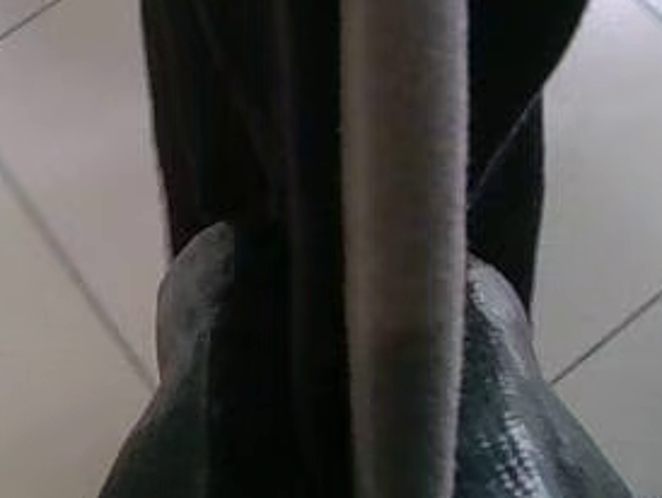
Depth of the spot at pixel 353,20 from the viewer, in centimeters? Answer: Along the camera's viewing axis, the spot at pixel 353,20 is 6cm out.
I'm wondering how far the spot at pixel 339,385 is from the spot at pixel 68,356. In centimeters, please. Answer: Between the spot at pixel 68,356 and the spot at pixel 339,385, the distance is 77cm.
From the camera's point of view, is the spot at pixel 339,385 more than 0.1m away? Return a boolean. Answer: false
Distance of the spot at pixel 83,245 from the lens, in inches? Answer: The camera sees the spot at pixel 83,245 at a depth of 32in.
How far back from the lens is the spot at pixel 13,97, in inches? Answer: The spot at pixel 13,97 lies at roughly 34in from the camera.
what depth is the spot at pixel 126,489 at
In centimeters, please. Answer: The estimated depth of the spot at pixel 126,489 from the camera is 6cm.
